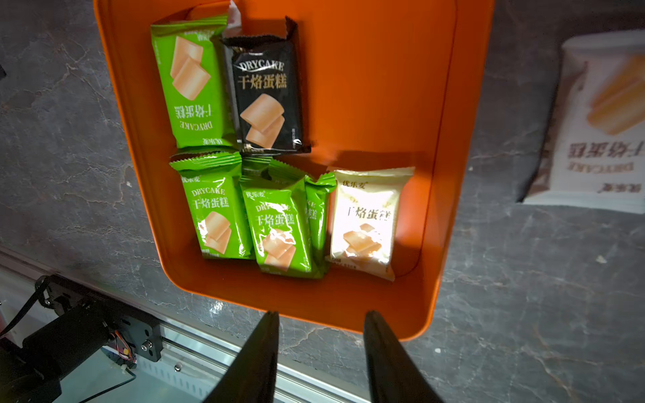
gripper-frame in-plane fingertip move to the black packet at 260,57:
left: 37 millimetres, up: 97 millimetres
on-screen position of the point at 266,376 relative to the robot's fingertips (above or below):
below
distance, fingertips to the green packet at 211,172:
126 millimetres
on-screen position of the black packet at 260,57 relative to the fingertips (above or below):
above
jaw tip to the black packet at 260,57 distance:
143 millimetres
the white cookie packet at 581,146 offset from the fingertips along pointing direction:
55 millimetres
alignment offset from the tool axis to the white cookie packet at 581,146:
right: 136 millimetres, up: 58 millimetres
